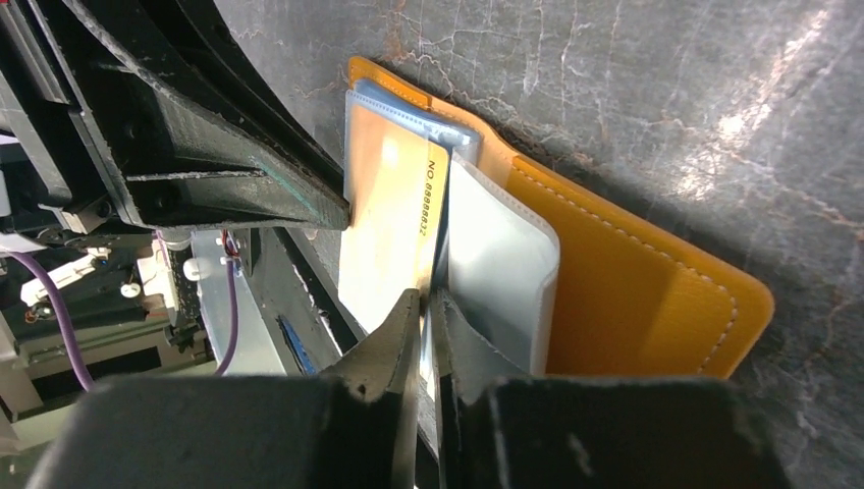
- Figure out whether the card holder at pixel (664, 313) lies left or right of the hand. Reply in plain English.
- From the hand's current position, the card holder at pixel (664, 313) is to the right.
